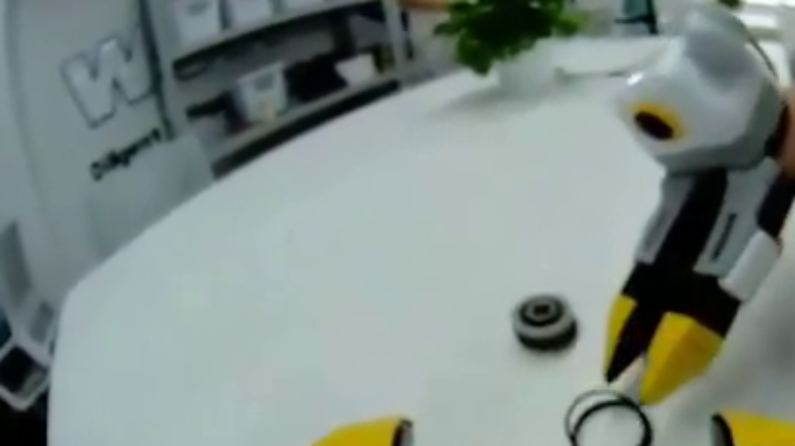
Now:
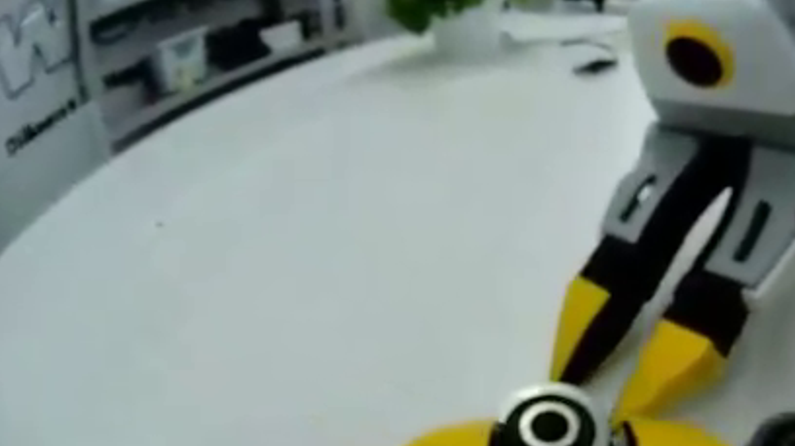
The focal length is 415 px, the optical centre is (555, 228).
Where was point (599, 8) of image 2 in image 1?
[652, 29]
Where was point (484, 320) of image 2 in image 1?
[519, 272]
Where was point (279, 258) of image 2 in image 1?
[392, 245]
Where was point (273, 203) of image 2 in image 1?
[383, 213]
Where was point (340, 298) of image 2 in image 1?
[435, 265]
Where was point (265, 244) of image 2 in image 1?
[381, 238]
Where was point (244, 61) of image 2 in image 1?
[322, 93]
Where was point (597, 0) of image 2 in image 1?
[649, 22]
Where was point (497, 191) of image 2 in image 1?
[537, 201]
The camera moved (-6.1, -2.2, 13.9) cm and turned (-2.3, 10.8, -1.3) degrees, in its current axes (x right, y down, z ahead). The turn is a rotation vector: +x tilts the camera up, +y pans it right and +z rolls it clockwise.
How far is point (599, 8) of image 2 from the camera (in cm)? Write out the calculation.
Match in image 1: (652, 29)
Lens distortion: too large to triangulate
Estimated depth ≈ 190.0 cm
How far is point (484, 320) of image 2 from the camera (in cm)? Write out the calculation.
Match in image 1: (519, 272)
Lens distortion: small
Without the rotation = (519, 272) rotated by (2.3, -10.8, 1.3) degrees = (437, 255)
Shift in y = 255 - 320 = -65 px
Pixels from centre = 255 - 228 = 27 px
Depth = (focal length × move down - pixels from centre × move ahead) / shift = (415 × (-2.2) - 27 × 13.9) / (-65) = (-913 - 375.3) / (-65) = -1288.3 / (-65) = 19.8 cm
